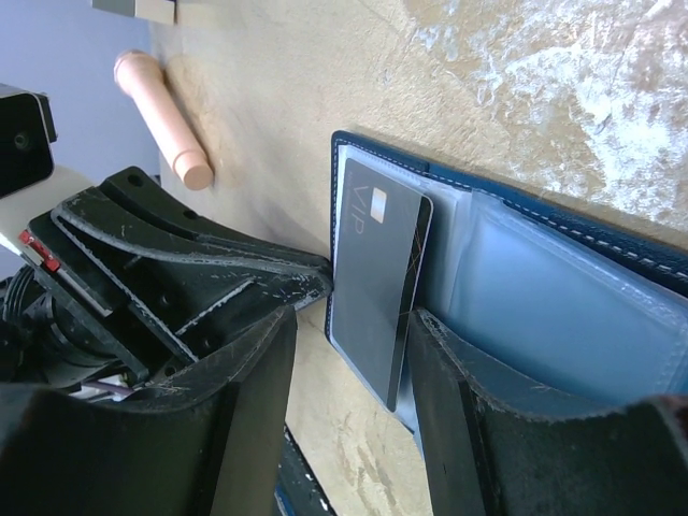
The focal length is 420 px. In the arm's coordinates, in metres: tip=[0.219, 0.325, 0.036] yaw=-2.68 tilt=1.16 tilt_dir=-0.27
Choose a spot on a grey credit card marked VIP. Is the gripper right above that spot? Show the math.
Grey credit card marked VIP: pixel (385, 215)
Where the gripper would land: (381, 308)
Gap right in the image ≈ 0.004 m
Gap up in the image ≈ 0.035 m
Image right, in the arm's axes = (cos(yaw), sin(yaw)) = (cos(-2.68), sin(-2.68)) = (-0.895, -0.445)
Image up, in the arm's axes = (-sin(yaw), cos(yaw)) = (0.445, -0.895)
Move = gap right × image right + gap up × image up = 0.004 × (-0.895, -0.445) + 0.035 × (0.445, -0.895) = (0.012, -0.033) m
Target = tip + move = (0.219, 0.325) + (0.012, -0.033) = (0.231, 0.292) m
Length of the move = √(0.012² + (-0.033)²) = 0.035 m
Lined up (within 0.02 m)? 0.035 ≥ 0.02, so no
